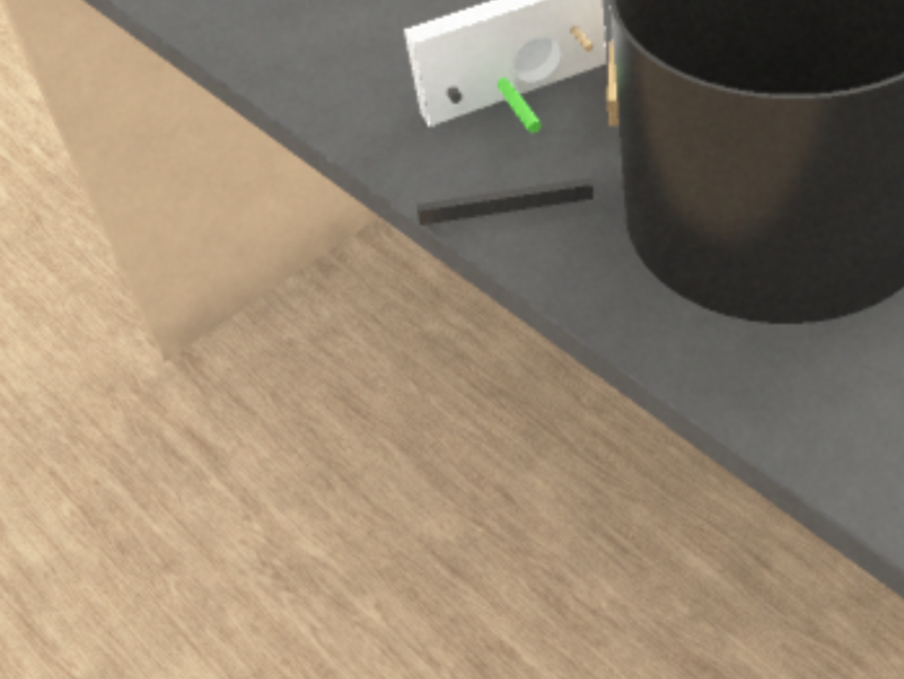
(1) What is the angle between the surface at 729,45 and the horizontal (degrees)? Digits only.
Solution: 90
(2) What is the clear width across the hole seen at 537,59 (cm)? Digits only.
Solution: 5
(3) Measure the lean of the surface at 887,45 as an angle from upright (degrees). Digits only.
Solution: 0
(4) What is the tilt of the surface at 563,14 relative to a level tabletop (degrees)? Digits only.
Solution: 89
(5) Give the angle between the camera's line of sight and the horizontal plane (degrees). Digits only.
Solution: 48
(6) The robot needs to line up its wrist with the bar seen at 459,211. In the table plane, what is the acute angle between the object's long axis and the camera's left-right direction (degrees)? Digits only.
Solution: 5
